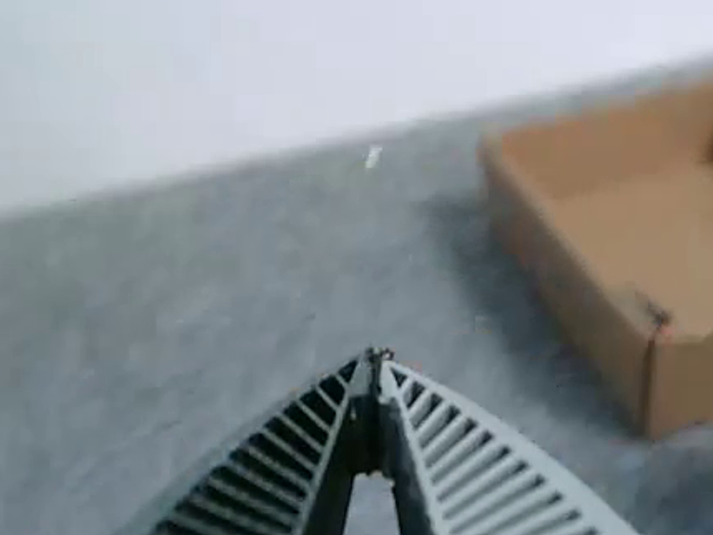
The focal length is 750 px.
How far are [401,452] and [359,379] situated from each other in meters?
0.018

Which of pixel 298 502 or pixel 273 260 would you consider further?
pixel 273 260

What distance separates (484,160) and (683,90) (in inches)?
4.33

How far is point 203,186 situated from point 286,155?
0.056 meters

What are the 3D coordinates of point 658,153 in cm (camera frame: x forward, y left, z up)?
(37.8, -15.7, 5.9)

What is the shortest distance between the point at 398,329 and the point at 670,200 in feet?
0.515

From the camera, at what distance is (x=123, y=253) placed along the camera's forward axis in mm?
442

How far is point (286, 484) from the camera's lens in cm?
9.9

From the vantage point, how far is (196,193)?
1.585ft

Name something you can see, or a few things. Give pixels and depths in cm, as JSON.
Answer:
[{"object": "box", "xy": [688, 338], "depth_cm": 22.8}]

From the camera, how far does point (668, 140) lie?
37.5 cm

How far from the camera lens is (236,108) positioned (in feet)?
1.549

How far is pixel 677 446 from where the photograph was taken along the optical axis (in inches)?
10.06

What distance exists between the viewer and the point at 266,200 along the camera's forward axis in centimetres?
45.9

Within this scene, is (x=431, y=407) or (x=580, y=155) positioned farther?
(x=580, y=155)

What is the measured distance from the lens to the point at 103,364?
363 mm

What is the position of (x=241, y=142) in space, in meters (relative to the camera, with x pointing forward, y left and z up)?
(0.486, 0.073, 0.080)

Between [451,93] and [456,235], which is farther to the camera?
[451,93]
